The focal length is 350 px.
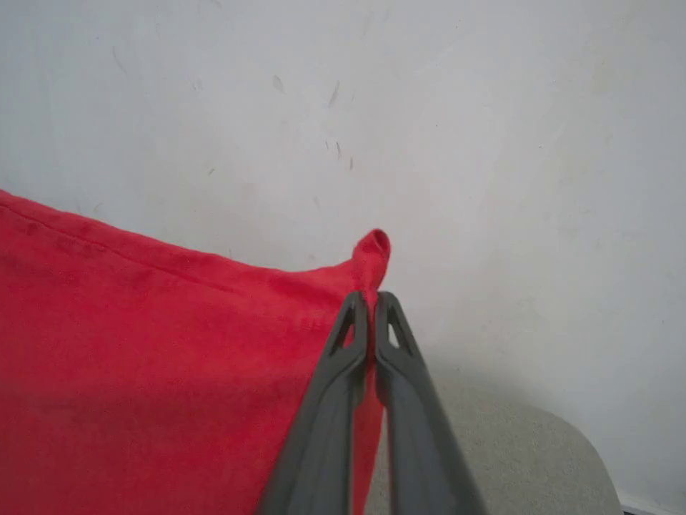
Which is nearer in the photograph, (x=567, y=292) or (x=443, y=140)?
(x=443, y=140)

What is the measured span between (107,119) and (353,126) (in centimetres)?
33.4

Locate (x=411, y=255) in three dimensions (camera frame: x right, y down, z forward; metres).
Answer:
(0.090, -0.002, 0.461)

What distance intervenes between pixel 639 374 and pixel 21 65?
0.936 meters

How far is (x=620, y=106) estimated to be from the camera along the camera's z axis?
0.306 metres

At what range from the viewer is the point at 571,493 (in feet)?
1.117

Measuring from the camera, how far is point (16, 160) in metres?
0.574

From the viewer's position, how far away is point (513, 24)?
30.1cm

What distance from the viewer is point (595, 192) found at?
35.2cm

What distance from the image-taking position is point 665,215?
34.2 centimetres

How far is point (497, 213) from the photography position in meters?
0.396

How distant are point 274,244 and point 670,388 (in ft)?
1.970

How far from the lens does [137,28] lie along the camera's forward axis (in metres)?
0.402

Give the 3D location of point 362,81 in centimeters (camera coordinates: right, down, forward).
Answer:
(2.0, -18.2, 36.3)

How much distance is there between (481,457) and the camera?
0.351 m

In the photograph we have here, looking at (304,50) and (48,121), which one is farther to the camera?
(48,121)

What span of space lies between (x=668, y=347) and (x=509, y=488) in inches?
11.77

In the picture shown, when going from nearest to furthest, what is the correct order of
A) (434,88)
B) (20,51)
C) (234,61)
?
(434,88) < (234,61) < (20,51)

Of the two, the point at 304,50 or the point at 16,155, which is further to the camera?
the point at 16,155

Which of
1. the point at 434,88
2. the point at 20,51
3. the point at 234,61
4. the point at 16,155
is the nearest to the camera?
the point at 434,88

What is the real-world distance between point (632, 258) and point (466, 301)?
0.654ft

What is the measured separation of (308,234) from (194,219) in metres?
0.177

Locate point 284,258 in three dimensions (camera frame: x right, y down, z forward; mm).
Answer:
(-85, 2, 525)
